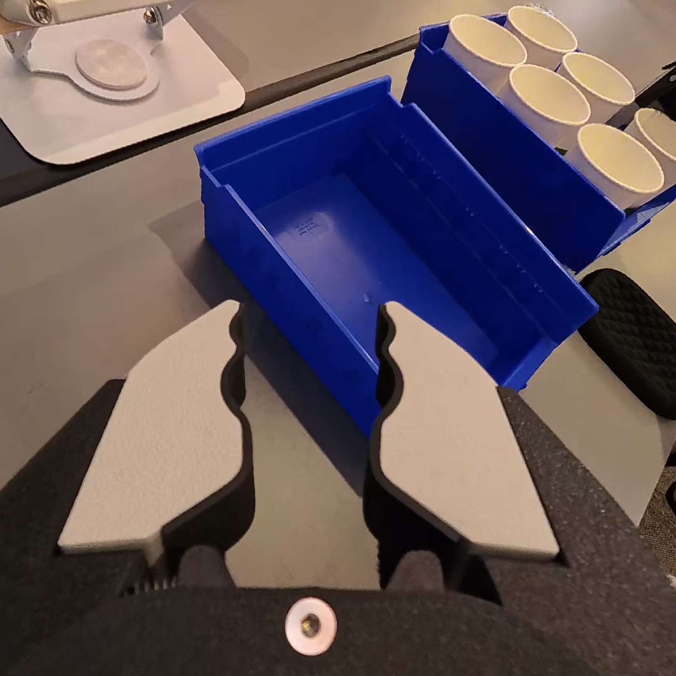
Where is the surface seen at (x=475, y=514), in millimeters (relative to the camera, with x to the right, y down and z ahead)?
(22, 28, 68)

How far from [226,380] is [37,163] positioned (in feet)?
1.215

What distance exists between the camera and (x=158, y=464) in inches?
2.83

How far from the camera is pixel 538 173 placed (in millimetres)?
420

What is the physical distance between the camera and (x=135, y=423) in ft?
0.261

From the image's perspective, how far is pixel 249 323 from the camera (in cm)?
35.8

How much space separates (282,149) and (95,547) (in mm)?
348

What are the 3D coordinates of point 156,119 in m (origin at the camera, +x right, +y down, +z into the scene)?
(-0.176, -0.210, 0.393)

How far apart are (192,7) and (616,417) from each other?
26.15 inches

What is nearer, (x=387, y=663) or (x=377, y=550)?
(x=387, y=663)

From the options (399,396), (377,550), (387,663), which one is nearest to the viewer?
(387,663)

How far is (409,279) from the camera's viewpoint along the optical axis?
44.1cm

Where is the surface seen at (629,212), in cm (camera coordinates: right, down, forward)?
(31.7, -13.7, 47.7)

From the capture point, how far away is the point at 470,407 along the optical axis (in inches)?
3.52

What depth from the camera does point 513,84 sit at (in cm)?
42.2

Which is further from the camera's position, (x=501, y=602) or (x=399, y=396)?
(x=399, y=396)

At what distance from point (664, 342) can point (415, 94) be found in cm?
41.5

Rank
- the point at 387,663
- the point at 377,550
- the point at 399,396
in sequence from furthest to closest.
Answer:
the point at 377,550, the point at 399,396, the point at 387,663

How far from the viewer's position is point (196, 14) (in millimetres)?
470

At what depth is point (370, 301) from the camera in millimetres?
411

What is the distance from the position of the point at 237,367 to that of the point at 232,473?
0.106 feet

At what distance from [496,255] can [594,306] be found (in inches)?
3.60
